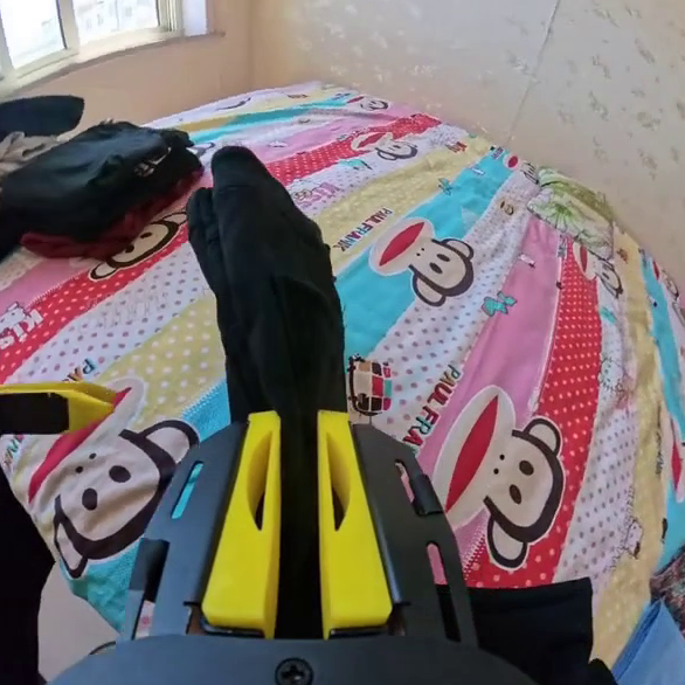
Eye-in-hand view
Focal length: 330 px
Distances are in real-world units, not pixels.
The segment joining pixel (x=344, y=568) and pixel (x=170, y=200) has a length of 64.8 cm.
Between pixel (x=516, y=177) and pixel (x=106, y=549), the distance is 126.1 cm.
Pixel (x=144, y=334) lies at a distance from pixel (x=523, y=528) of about 47.9 cm.
